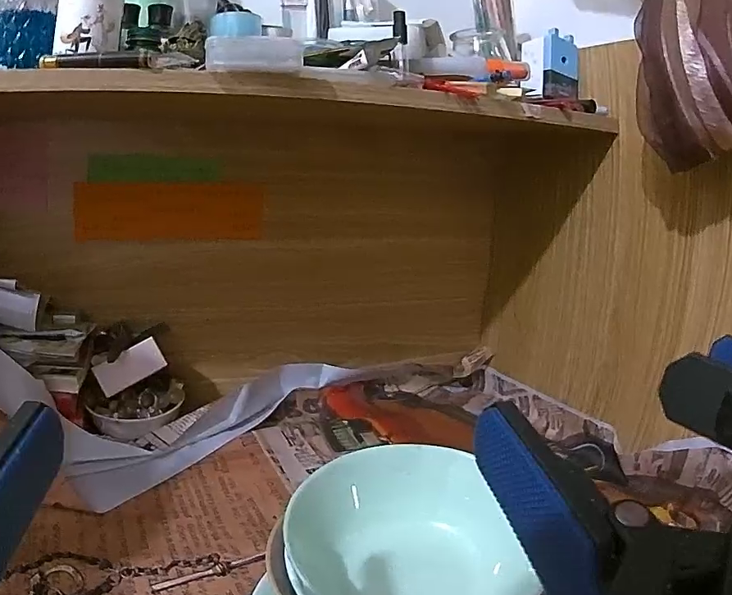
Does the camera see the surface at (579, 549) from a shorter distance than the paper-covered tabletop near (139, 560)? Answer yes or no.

Yes.

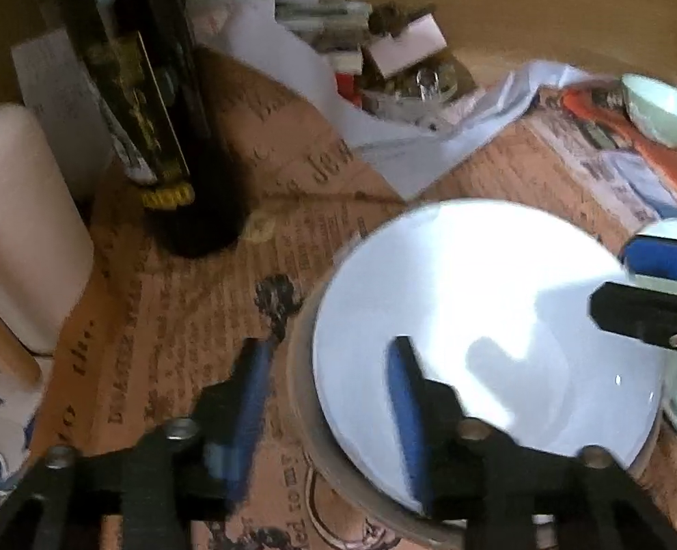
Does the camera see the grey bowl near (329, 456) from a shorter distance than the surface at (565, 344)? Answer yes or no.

Yes.

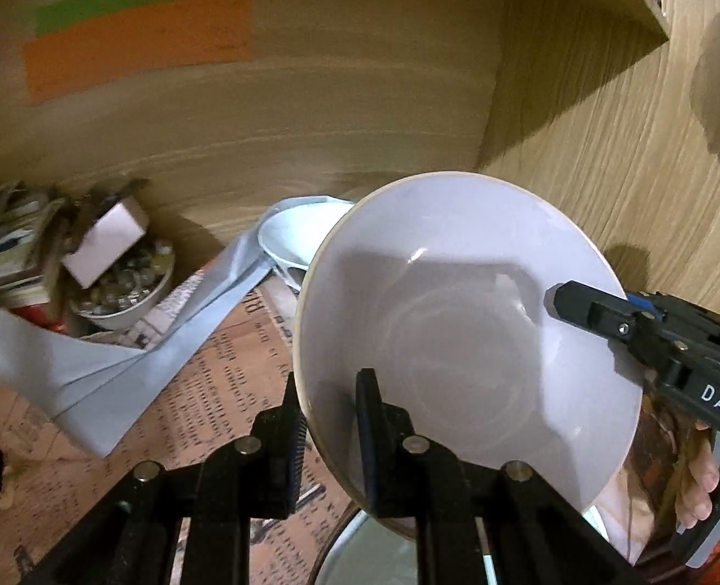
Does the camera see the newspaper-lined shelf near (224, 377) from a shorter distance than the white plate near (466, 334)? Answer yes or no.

No.

